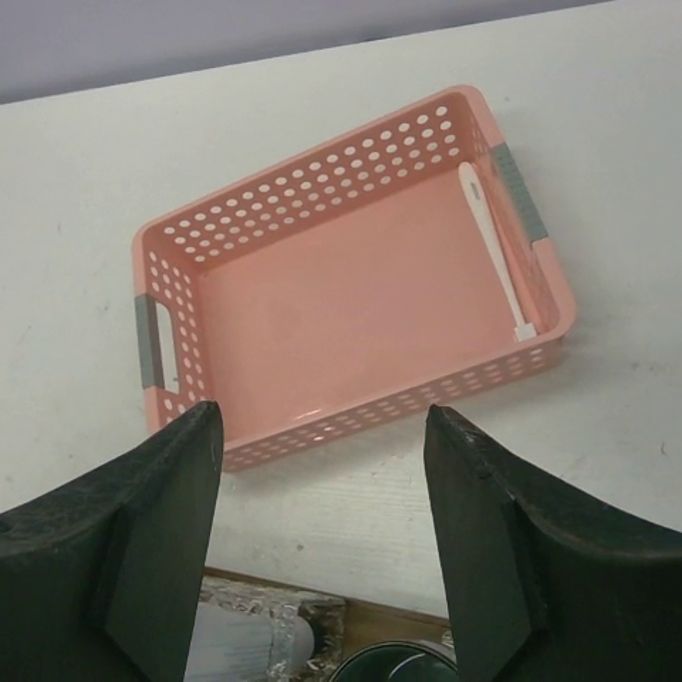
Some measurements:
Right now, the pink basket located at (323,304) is 0.371 m from the gripper tips.
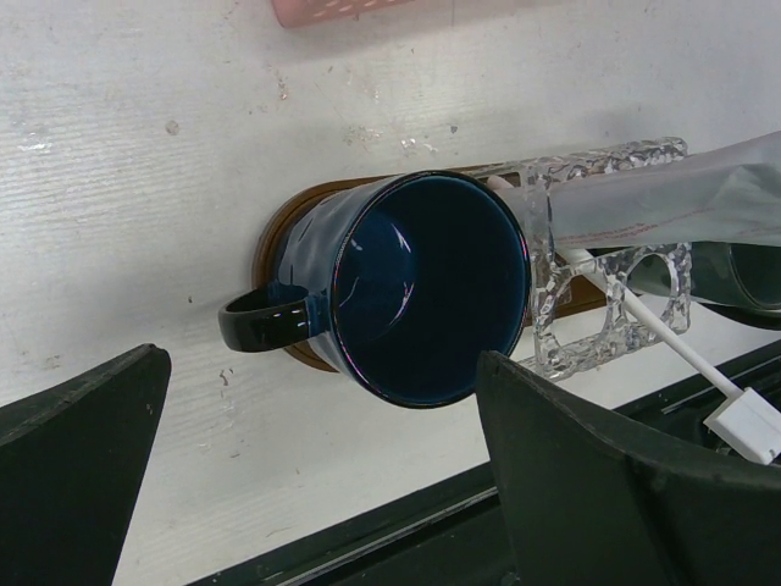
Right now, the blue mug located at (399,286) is 0.135 m from the gripper tips.
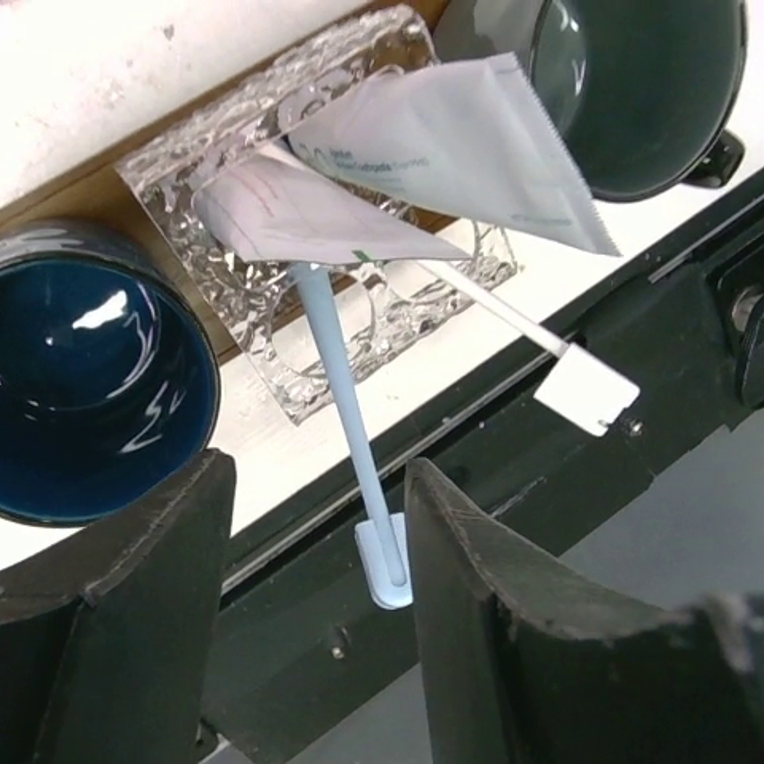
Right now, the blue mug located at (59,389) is 0.172 m from the gripper tips.
